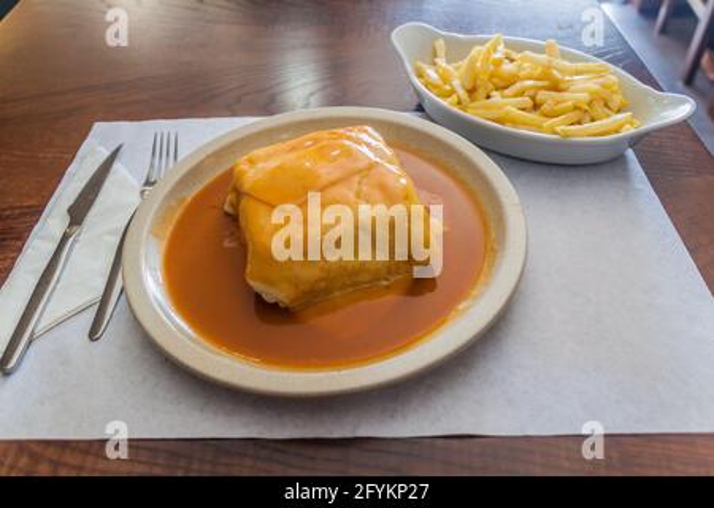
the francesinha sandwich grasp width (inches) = 4.6
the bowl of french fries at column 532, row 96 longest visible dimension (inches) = 9.0
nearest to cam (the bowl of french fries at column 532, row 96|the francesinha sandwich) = francesinha sandwich
